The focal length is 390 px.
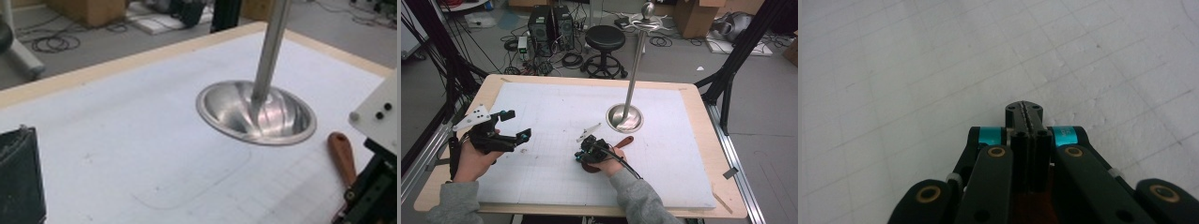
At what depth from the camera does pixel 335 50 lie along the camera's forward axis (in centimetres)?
72.0

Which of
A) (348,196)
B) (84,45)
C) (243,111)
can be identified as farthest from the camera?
(84,45)

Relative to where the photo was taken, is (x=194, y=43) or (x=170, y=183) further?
(x=194, y=43)

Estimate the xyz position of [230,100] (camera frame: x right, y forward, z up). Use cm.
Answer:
(3.9, 47.8, 1.4)

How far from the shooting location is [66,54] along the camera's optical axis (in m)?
1.907

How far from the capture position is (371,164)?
27.1 centimetres

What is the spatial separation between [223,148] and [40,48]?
176.0cm

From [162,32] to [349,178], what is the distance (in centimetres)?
205.6

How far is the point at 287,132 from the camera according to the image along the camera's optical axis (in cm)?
44.2

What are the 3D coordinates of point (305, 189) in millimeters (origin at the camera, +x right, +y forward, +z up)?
(102, 371, -74)

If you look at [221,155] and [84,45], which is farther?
[84,45]

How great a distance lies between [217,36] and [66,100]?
33.9 centimetres

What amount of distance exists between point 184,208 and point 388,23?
3.341 meters

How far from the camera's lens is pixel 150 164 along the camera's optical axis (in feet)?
1.211

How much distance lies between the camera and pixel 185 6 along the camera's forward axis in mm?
2404

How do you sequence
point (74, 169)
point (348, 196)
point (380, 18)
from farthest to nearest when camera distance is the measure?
point (380, 18)
point (74, 169)
point (348, 196)

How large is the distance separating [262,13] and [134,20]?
0.863 meters

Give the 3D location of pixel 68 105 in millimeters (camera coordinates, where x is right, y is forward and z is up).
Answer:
(-149, 437, 7)

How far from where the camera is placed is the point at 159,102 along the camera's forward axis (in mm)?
471

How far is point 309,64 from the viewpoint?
0.641 meters

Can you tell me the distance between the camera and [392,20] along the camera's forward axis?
3.246m

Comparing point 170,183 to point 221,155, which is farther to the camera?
point 221,155

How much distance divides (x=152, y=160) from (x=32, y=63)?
1482 mm
